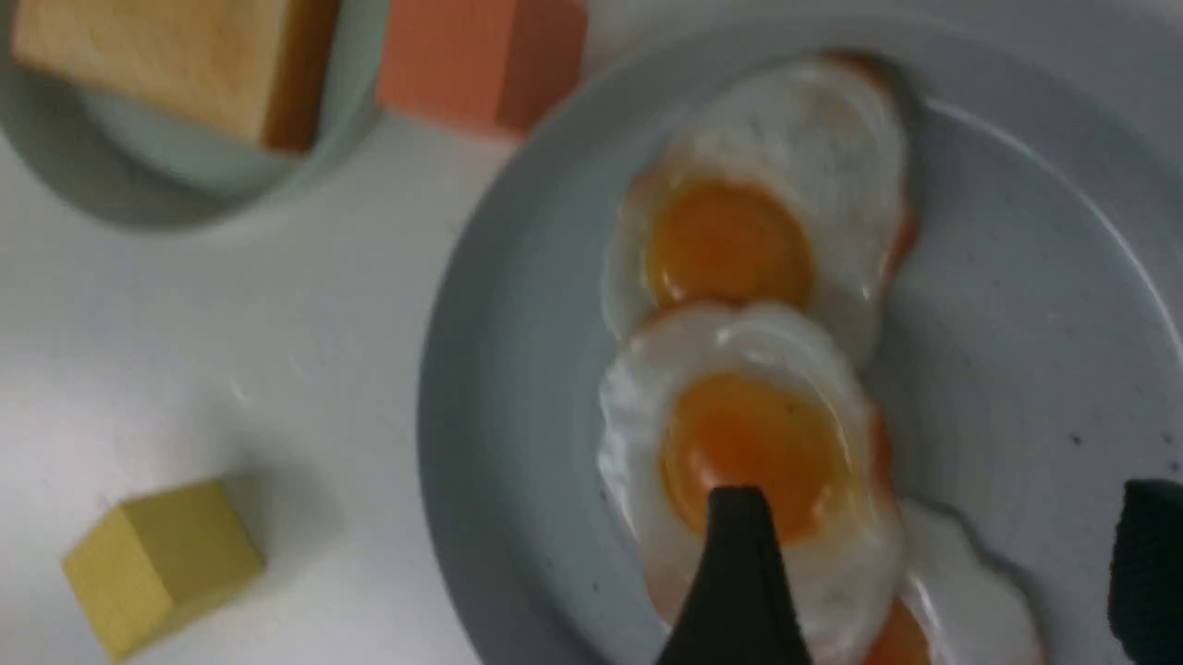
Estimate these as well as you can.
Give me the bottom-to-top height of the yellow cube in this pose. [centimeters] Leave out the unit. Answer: 3.6
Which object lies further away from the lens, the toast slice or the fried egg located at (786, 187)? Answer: toast slice
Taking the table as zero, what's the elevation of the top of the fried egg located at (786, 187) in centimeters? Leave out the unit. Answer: 1.8
